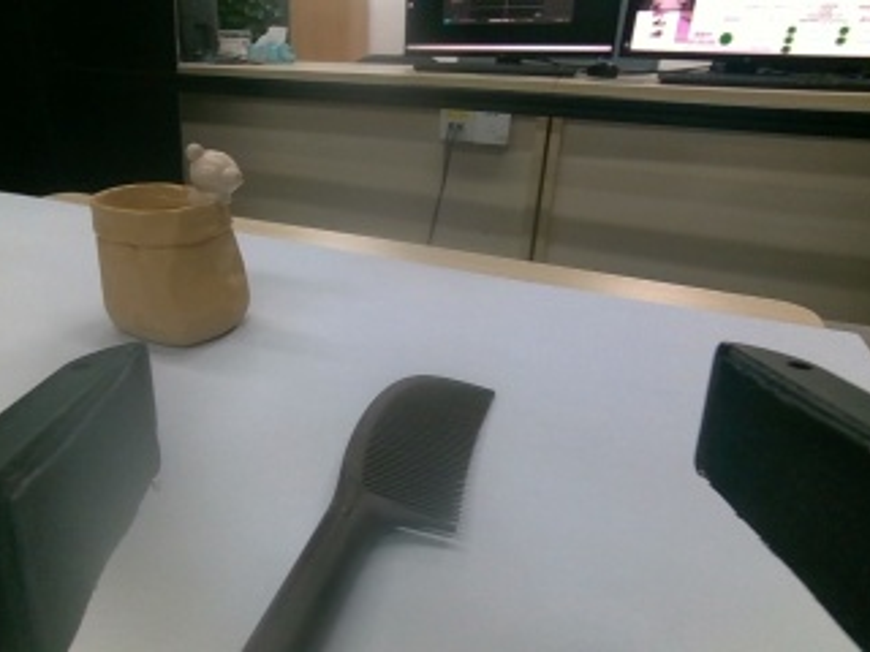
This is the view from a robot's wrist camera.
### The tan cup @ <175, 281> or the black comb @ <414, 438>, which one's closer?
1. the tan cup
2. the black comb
2

